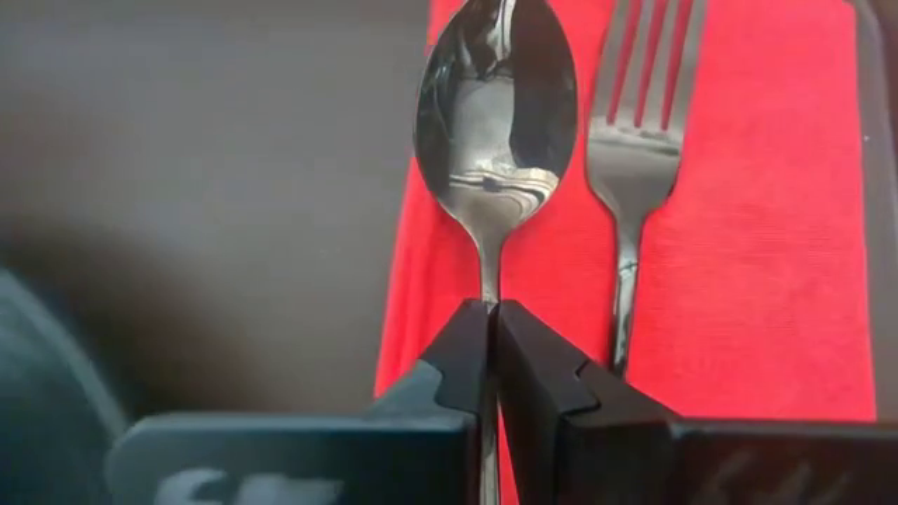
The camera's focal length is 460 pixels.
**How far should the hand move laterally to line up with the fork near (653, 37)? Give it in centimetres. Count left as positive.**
-4.7

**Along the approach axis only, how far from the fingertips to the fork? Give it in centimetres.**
4.7

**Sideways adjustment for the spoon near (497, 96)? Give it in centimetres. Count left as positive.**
-0.1

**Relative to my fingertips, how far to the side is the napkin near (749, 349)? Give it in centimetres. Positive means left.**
-6.9

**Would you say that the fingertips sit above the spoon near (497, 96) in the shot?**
no

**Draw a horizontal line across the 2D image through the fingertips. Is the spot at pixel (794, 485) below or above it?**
below

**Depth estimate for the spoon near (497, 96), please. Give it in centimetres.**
11.1

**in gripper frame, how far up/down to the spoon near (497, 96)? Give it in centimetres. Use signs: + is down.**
-5.2

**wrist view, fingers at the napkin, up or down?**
down

